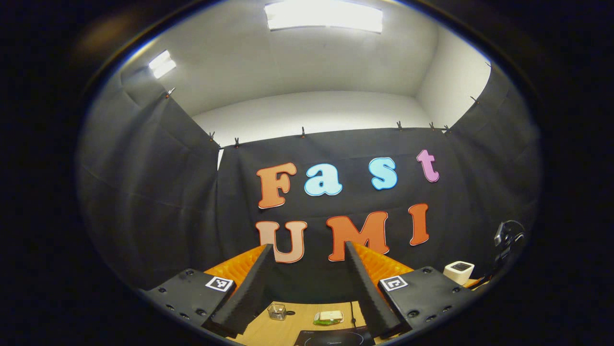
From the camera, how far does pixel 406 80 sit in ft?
4.006

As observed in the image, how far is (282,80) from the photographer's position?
4.573ft

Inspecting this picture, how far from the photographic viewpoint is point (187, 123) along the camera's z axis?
57.1 centimetres

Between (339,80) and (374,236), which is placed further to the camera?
(339,80)

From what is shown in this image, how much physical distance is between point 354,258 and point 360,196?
0.586 metres

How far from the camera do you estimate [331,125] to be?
4.524ft

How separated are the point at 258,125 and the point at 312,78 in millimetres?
871

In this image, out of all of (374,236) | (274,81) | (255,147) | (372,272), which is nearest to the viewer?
(372,272)

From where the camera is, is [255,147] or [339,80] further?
[339,80]

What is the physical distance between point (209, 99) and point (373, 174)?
6.747 ft

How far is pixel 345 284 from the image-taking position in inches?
21.85

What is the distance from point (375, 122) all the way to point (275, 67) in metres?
1.243

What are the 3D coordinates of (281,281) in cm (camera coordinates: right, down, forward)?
(-13.0, 62.5, 58.3)

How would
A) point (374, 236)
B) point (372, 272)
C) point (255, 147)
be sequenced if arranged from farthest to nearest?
point (255, 147)
point (374, 236)
point (372, 272)

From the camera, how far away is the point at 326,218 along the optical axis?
2.097ft

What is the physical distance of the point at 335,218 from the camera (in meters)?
0.631

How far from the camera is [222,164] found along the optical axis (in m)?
0.865

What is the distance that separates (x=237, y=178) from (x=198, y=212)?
12.46 inches

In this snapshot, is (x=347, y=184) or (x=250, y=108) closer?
(x=347, y=184)

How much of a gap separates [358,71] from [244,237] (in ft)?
6.550

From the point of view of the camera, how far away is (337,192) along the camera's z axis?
675 mm

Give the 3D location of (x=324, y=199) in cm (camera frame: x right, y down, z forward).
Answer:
(8.3, 13.0, 67.7)

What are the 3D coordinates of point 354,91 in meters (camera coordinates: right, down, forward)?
(0.578, -1.137, 1.525)
